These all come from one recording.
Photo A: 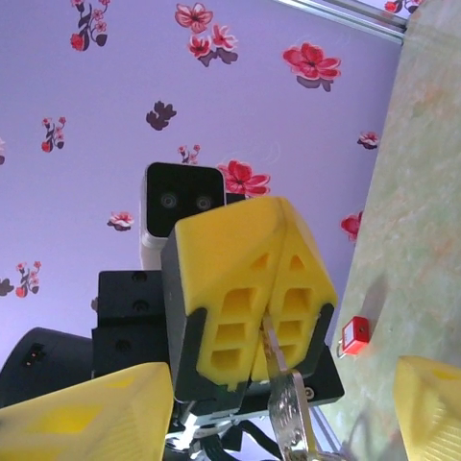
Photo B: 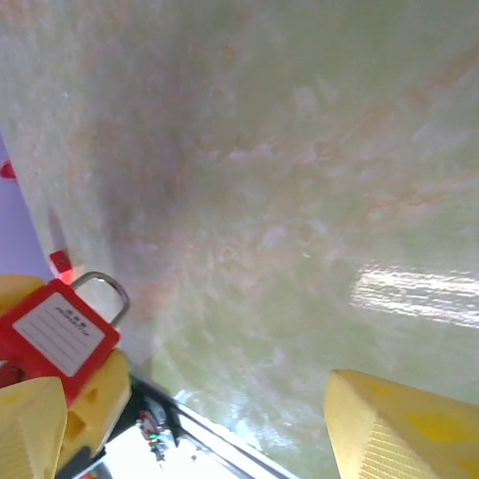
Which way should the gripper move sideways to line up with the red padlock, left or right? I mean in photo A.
right
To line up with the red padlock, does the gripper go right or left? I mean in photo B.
left
